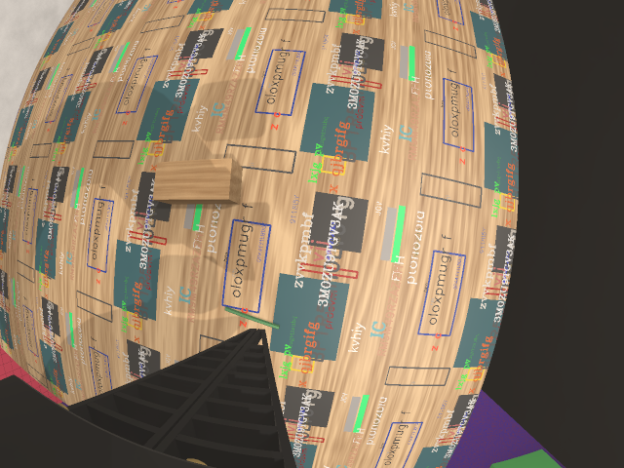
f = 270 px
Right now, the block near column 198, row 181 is 10.9 cm from the gripper tips.
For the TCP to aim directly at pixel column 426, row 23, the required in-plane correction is 14.0 cm to the right and 26.6 cm up.
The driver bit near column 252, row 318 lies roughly 5.8 cm from the fingertips.
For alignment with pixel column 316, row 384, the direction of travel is right.
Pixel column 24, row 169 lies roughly 39.4 cm from the fingertips.
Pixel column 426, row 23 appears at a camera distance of 20.3 cm.
